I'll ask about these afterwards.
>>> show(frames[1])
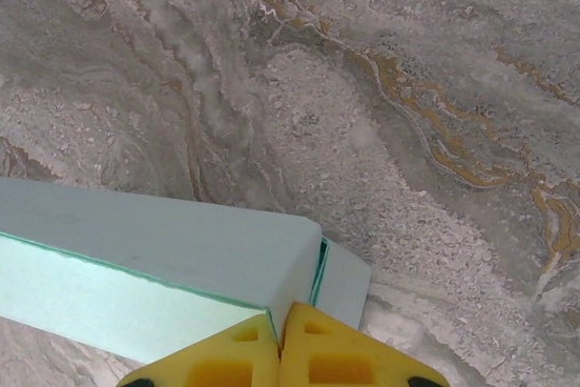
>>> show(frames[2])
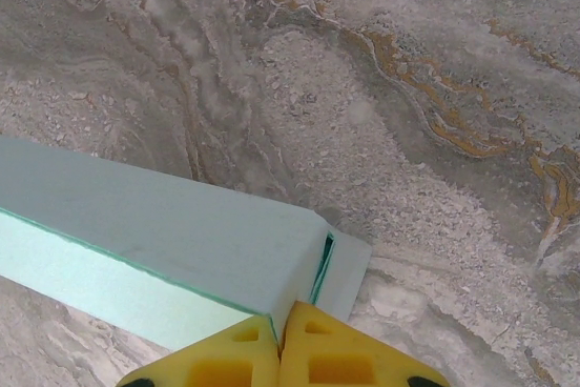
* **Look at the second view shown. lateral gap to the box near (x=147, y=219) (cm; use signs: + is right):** -3.4
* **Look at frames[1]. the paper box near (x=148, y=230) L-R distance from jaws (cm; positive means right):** -3.3
